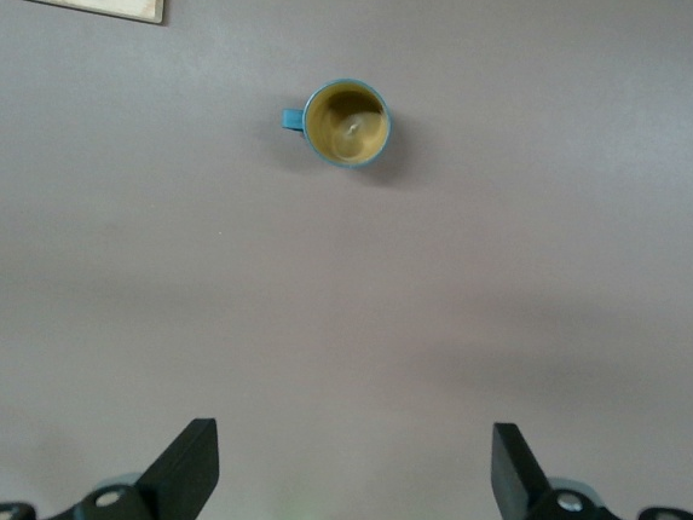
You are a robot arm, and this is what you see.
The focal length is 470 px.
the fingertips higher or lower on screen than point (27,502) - Higher
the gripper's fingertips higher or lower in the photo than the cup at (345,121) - Lower
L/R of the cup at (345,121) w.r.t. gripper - Left
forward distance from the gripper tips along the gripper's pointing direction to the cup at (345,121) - 39.0 cm
